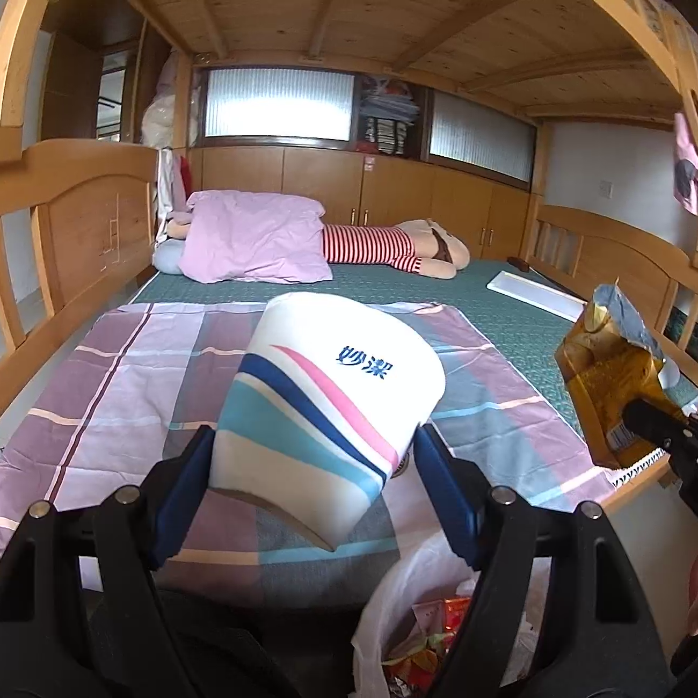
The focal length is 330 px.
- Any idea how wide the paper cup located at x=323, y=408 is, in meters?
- Roughly 0.065 m.
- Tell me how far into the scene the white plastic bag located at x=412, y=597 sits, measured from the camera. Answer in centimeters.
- Roughly 28.0 cm.
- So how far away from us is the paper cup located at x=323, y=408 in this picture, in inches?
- Roughly 4.0 in.
